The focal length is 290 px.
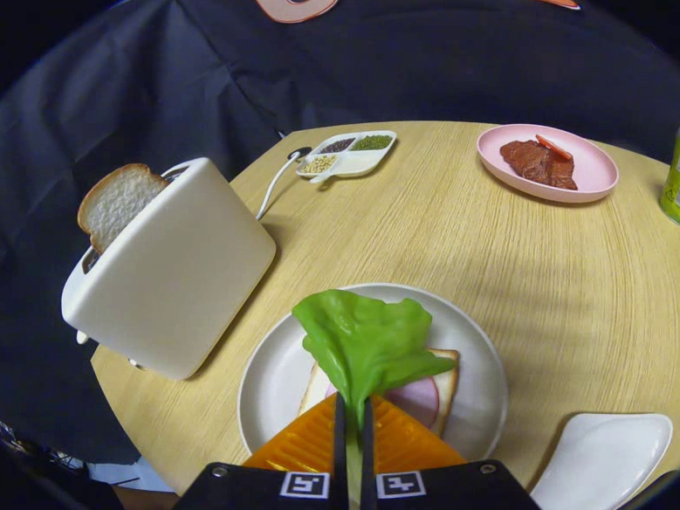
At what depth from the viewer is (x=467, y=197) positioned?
0.316 m

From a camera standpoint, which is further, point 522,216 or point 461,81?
point 461,81

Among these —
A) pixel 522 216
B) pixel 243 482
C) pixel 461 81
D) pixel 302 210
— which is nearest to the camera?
pixel 243 482

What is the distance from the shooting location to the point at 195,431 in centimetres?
21.3

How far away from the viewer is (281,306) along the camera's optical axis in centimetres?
29.2

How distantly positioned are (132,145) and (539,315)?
1.088 m

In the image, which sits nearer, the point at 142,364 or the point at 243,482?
the point at 243,482

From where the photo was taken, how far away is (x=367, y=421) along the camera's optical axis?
0.337 ft

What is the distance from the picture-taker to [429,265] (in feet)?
0.872

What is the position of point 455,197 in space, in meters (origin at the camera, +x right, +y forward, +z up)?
(0.139, 0.324, 0.083)

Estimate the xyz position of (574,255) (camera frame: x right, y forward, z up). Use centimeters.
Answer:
(22.5, 20.9, 0.6)

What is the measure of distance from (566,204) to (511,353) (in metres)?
0.219

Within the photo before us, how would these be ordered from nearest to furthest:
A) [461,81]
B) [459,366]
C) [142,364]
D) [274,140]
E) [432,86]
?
[459,366] < [142,364] < [461,81] < [432,86] < [274,140]

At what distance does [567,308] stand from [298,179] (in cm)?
45.5

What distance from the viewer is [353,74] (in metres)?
0.630

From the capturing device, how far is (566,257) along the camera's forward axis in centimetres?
21.2

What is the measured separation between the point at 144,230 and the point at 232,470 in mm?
208

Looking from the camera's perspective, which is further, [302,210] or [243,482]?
[302,210]

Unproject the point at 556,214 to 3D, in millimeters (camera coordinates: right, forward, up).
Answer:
(238, 250, 59)

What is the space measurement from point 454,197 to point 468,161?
102 mm

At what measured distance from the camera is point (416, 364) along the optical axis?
5.81 inches

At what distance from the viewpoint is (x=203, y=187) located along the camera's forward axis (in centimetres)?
23.5

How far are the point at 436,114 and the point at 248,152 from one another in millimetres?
655
